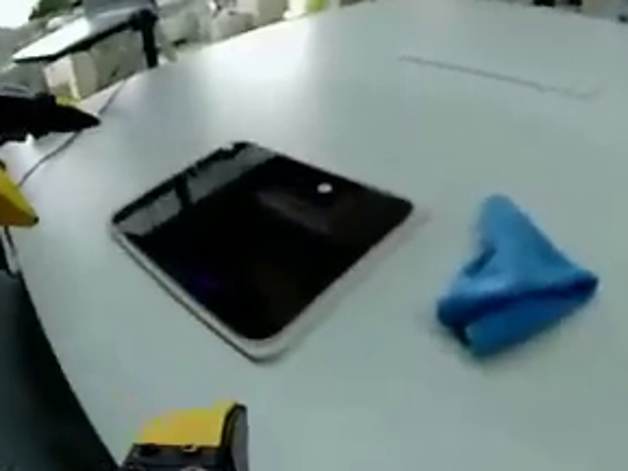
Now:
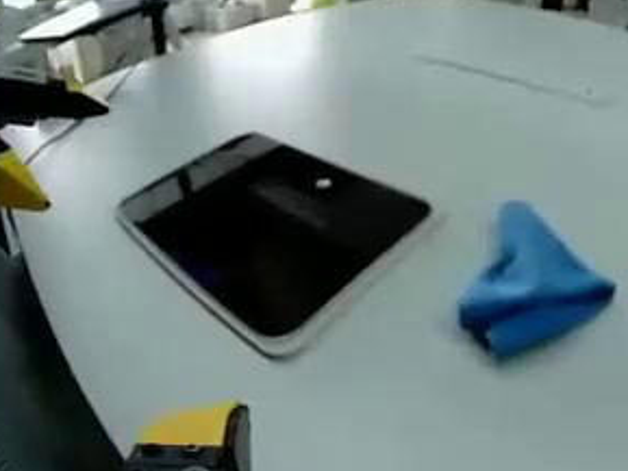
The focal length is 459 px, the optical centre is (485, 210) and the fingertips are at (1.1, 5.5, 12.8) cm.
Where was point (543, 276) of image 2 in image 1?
[523, 270]
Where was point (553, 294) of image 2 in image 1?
[533, 287]
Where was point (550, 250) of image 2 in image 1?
[531, 243]
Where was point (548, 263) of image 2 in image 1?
[528, 257]
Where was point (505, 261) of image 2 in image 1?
[485, 256]
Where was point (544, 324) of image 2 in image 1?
[526, 318]
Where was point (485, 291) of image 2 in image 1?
[465, 287]
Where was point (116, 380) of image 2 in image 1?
[109, 388]
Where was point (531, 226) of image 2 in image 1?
[512, 220]
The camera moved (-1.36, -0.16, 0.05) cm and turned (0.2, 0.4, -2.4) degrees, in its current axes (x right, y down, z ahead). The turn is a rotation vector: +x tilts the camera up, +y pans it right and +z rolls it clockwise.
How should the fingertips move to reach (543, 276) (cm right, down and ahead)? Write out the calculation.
Match in image 1: (523, 270)
Lens distortion: small
With the camera's turn undone = (523, 270) rotated by (-0.2, -0.4, 2.4) degrees = (517, 273)
Disparity in x = 517 - 543 = -26 px
Pixels from centre = 517 - 485 = 32 px
Depth = (focal length × move right - pixels from centre × move ahead) / disparity = (459 × (-1.36) - 32 × 0.05) / (-26) = (-624.24 - 1.6) / (-26) = -625.84 / (-26) = 24.1 cm
Right of the camera = (x - centre x) × depth / focal length = (543 - 485) × 24.1 / 459 = 3.0 cm
Down from the camera = (y - centre y) × depth / focal length = (276 - 210) × 24.1 / 459 = 3.5 cm
Offset = (right, down, depth) - fingertips = (3.0, 3.5, 24.1) - (1.1, 5.5, 12.8) = (1.9, -2.0, 11.3) cm
Is that point where the fingertips would close? no
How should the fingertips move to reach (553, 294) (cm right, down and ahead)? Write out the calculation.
Match in image 1: (533, 287)
Lens distortion: small
With the camera's turn undone = (533, 287) rotated by (-0.2, -0.4, 2.4) degrees = (526, 290)
Disparity in x = 526 - 553 = -27 px
Pixels from centre = 526 - 485 = 41 px
Depth = (focal length × move right - pixels from centre × move ahead) / disparity = (459 × (-1.36) - 41 × 0.05) / (-27) = (-624.24 - 2.05) / (-27) = -626.29 / (-27) = 23.2 cm
Right of the camera = (x - centre x) × depth / focal length = (553 - 485) × 23.2 / 459 = 3.4 cm
Down from the camera = (y - centre y) × depth / focal length = (294 - 210) × 23.2 / 459 = 4.2 cm
Offset = (right, down, depth) - fingertips = (3.4, 4.2, 23.2) - (1.1, 5.5, 12.8) = (2.3, -1.3, 10.4) cm
Is that point where the fingertips would close? no
